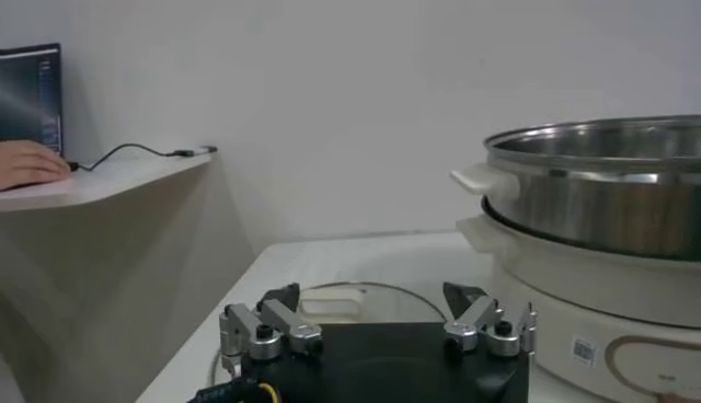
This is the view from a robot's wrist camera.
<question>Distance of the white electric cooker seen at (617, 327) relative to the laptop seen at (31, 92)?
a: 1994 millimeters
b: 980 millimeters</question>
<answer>b</answer>
